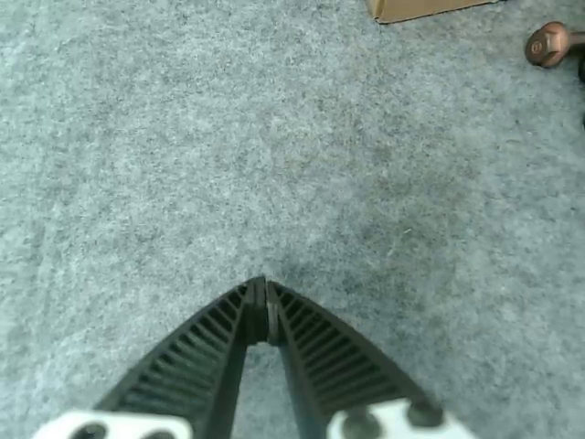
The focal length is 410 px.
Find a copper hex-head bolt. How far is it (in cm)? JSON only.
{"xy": [551, 41], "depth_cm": 19.4}
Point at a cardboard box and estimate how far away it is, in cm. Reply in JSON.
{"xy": [385, 14], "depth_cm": 20.8}
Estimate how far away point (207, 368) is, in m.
0.09
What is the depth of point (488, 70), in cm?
20.6
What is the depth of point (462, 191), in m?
0.18
